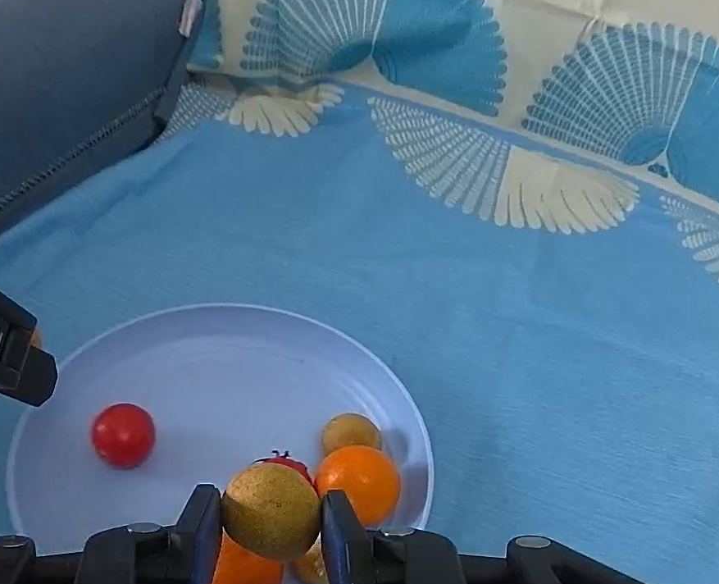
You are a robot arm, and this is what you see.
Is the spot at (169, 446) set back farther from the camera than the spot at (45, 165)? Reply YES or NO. NO.
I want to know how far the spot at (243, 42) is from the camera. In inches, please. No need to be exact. 22 inches.
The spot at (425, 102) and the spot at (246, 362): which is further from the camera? The spot at (425, 102).
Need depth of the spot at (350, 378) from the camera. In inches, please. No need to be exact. 12 inches.
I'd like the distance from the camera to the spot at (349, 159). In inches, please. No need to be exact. 20 inches.
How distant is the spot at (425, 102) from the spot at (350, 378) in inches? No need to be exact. 13 inches.
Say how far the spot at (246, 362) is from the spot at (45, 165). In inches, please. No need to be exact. 10 inches.
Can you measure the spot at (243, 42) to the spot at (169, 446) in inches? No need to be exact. 17 inches.
